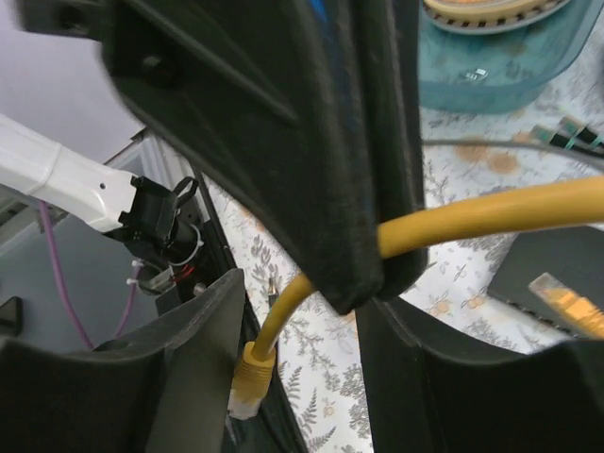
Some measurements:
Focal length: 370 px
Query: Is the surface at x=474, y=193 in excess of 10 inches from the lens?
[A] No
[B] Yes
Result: [B] Yes
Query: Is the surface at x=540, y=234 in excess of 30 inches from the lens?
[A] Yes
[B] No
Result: [B] No
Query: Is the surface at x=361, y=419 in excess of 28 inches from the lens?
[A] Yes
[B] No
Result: [B] No
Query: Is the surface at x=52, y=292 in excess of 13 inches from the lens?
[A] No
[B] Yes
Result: [B] Yes
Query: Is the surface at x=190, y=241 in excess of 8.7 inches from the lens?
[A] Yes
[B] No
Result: [A] Yes
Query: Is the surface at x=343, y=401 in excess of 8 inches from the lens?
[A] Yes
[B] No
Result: [A] Yes
